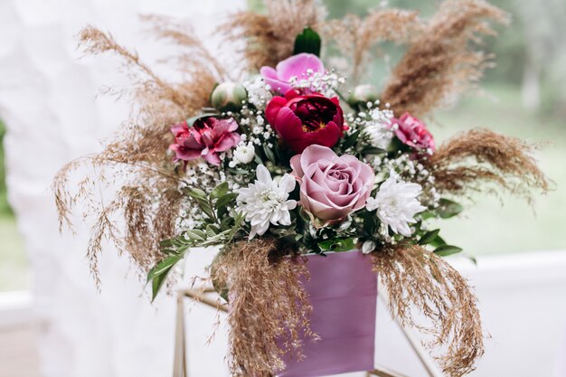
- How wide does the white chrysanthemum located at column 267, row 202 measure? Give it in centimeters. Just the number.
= 5.9
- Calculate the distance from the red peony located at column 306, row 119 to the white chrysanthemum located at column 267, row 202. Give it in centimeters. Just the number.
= 7.8
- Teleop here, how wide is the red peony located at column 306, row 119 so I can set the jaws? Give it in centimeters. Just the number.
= 6.6
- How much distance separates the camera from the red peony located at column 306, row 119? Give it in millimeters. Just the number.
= 717
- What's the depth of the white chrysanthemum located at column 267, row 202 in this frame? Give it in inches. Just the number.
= 27.3
